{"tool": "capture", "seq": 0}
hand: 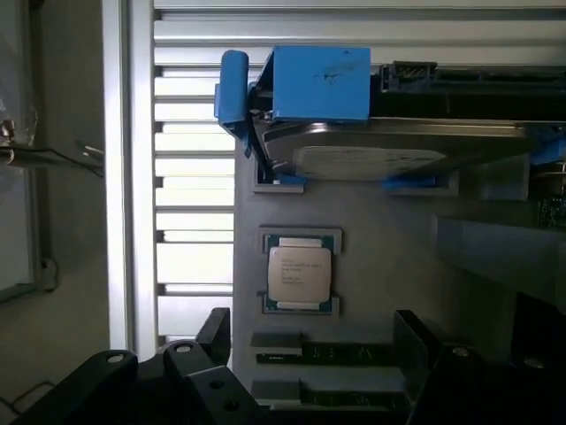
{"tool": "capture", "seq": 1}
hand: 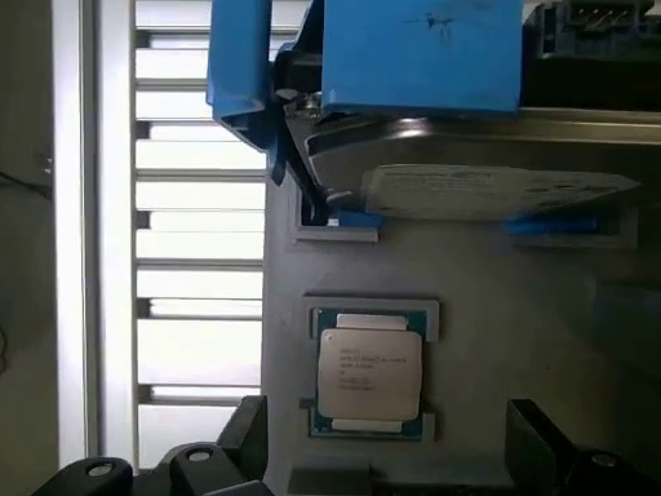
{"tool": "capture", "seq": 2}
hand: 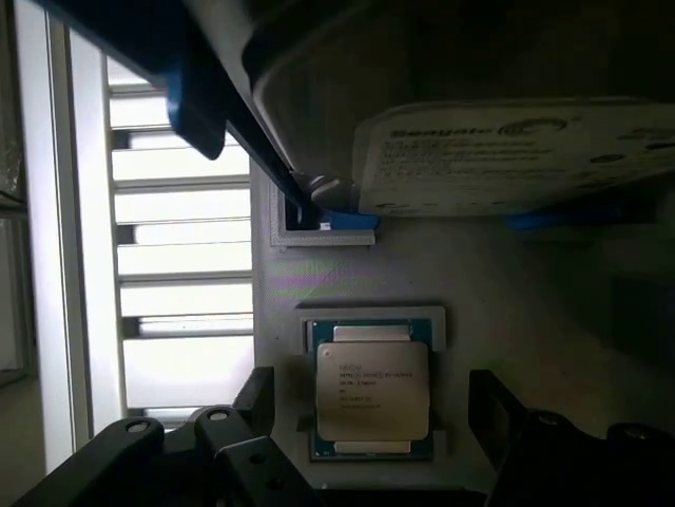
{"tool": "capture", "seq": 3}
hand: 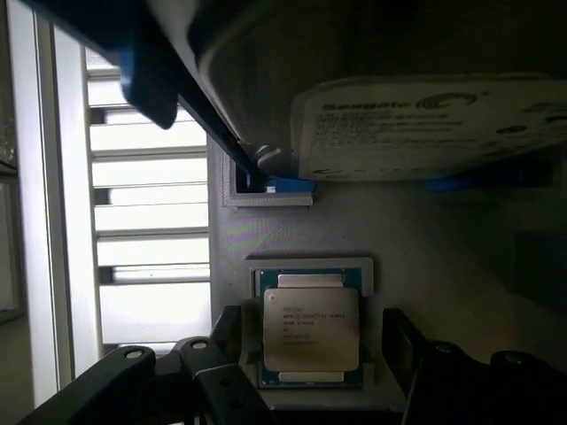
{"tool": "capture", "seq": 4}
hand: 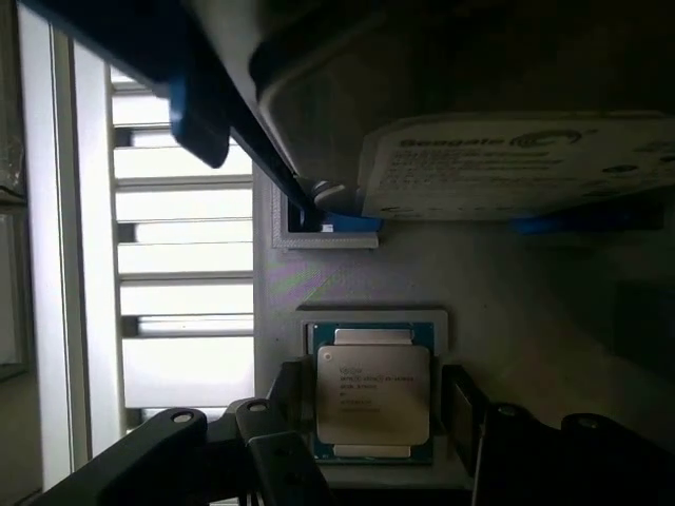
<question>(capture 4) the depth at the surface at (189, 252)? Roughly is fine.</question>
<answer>Approx. 7 inches</answer>
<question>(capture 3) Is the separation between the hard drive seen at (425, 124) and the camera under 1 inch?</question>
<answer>Nope</answer>
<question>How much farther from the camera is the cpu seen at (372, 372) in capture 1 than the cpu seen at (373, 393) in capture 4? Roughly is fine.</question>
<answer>2 inches</answer>
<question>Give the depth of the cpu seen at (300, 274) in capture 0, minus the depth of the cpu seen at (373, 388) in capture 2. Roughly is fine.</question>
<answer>3 inches</answer>
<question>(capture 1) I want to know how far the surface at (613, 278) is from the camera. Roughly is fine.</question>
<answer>Approx. 8 inches</answer>
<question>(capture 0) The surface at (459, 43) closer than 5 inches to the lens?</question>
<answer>Nope</answer>
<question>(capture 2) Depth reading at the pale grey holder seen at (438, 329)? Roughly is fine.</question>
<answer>Approx. 6 inches</answer>
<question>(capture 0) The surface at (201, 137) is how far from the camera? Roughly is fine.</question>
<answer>Approx. 10 inches</answer>
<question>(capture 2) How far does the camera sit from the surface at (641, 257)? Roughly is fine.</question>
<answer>Approx. 6 inches</answer>
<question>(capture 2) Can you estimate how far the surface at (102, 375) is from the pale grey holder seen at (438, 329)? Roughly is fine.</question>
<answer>Approx. 6 inches</answer>
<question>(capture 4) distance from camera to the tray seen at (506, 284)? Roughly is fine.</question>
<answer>Approx. 6 inches</answer>
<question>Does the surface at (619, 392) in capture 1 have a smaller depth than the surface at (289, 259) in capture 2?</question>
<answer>Nope</answer>
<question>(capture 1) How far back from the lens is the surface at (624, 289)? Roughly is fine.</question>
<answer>Approx. 8 inches</answer>
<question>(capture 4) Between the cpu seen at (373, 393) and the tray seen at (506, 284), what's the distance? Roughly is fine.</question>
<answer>Approx. 3 inches</answer>
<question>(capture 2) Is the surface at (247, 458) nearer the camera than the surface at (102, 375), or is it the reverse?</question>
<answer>The surface at (247, 458)</answer>
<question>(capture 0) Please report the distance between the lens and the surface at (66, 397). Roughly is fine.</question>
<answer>Approx. 3 inches</answer>
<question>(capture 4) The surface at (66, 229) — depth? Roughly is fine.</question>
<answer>Approx. 7 inches</answer>
